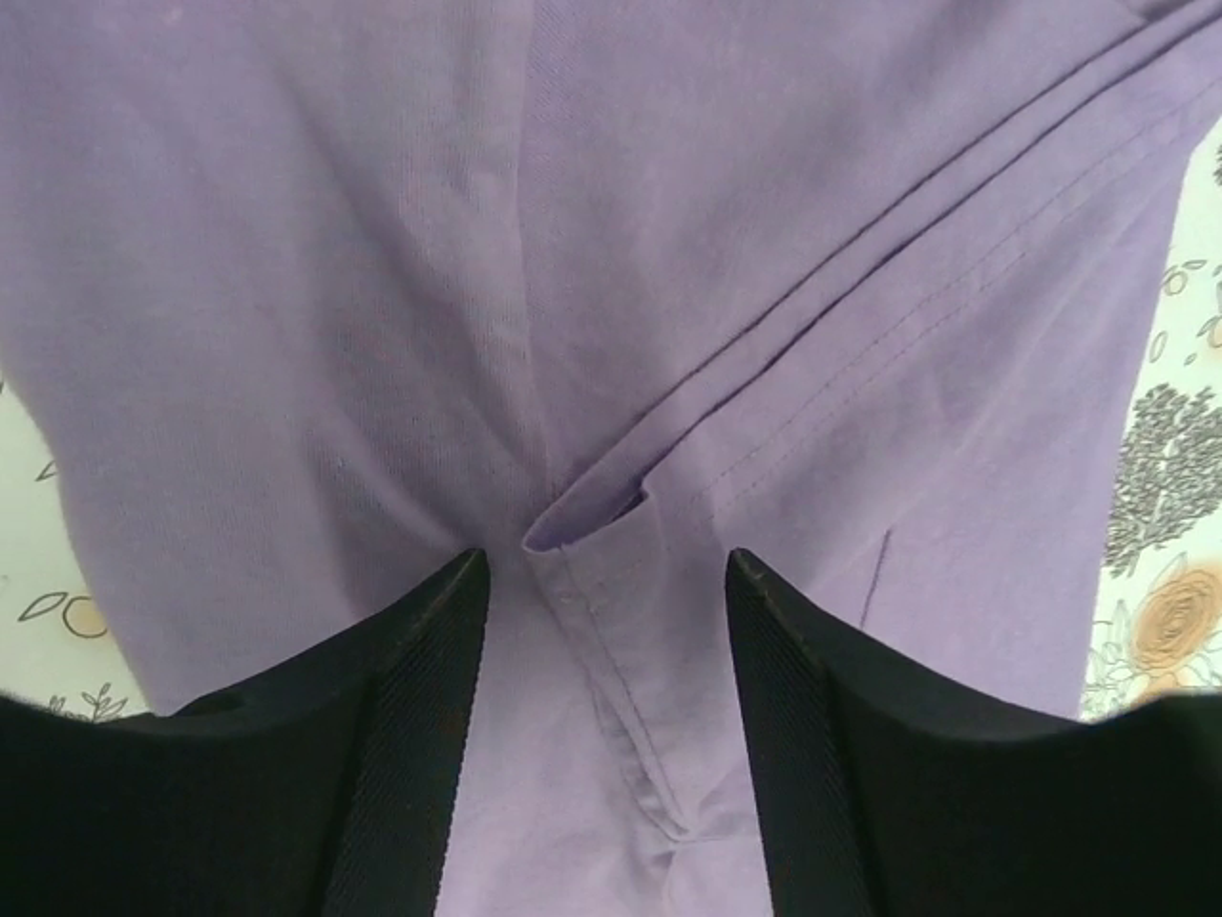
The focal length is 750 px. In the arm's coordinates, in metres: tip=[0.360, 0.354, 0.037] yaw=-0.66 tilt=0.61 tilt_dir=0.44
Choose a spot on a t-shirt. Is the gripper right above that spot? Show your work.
T-shirt: pixel (608, 297)
Going straight down, the gripper lands at: (604, 563)
Offset right in the image ≈ 0.004 m
Offset up in the image ≈ 0.051 m
Image right, in the arm's axes = (cos(yaw), sin(yaw)) = (cos(-0.66), sin(-0.66)) = (0.790, -0.613)
Image up, in the arm's axes = (-sin(yaw), cos(yaw)) = (0.613, 0.790)
Move = offset right · image right + offset up · image up = 0.004 · (0.790, -0.613) + 0.051 · (0.613, 0.790) = (0.034, 0.038) m
Goal = tip + move = (0.360, 0.354) + (0.034, 0.038) = (0.394, 0.392) m
Distance to move = √(0.034² + 0.038²) = 0.051 m
Lined up (within 0.02 m)? 0.051 ≥ 0.02, so no
